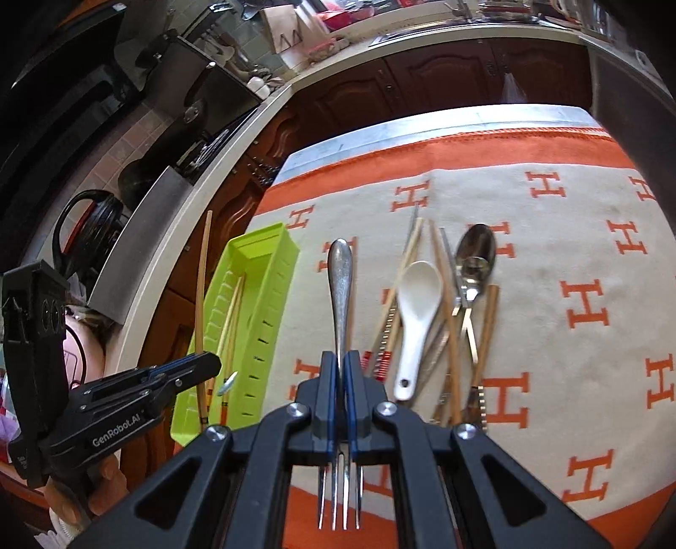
Which is further off, the metal fork at (341, 275) or pixel (486, 113)?
=> pixel (486, 113)
The tray at (271, 270) — depth (cm)?
=> 28.4
At what distance from the camera does pixel (383, 349) appear (cm)?
=> 21.8
